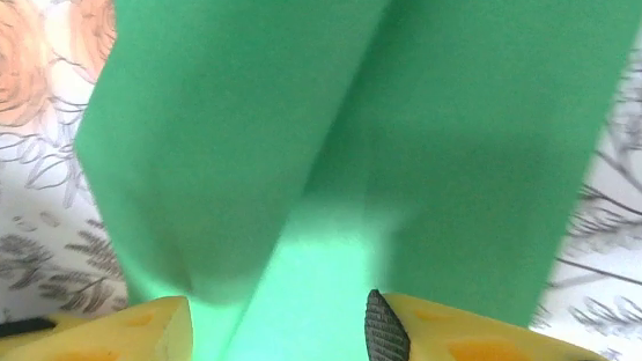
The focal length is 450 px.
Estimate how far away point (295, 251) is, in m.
0.102
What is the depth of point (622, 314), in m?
0.086
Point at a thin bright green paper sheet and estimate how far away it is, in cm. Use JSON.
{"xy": [355, 87], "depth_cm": 8.3}
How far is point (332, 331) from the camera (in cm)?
10.8
